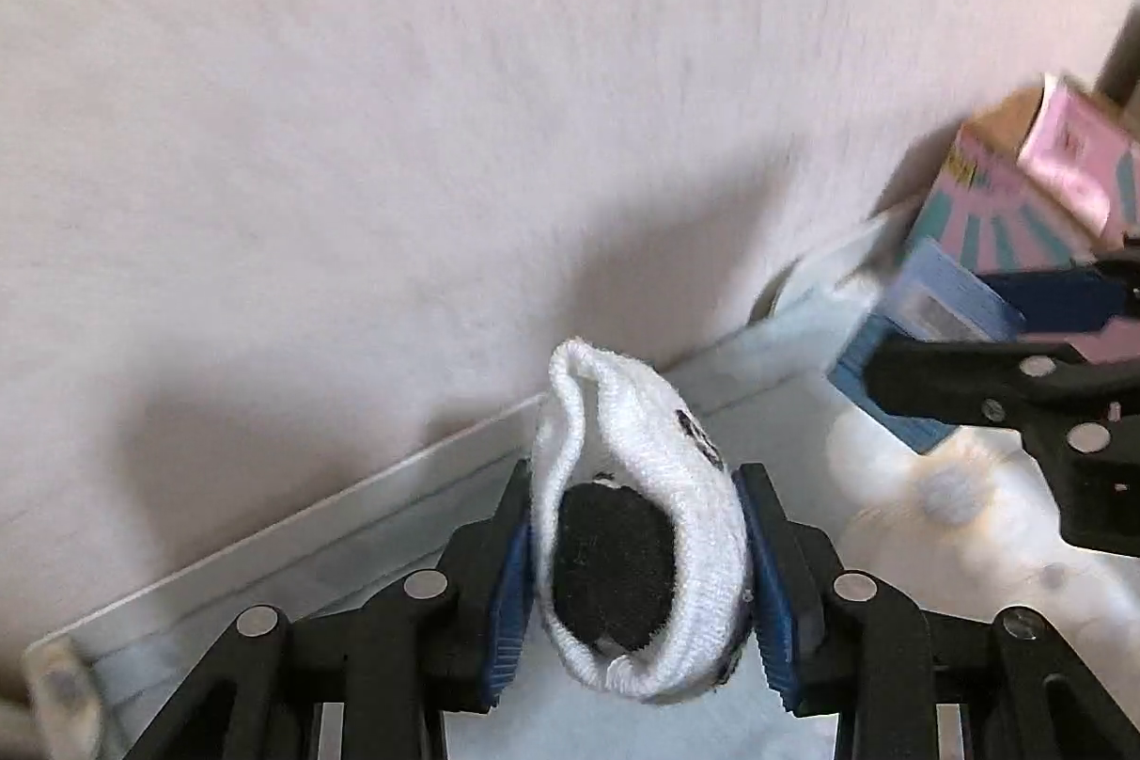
grip width for the white sock: 1.4 in
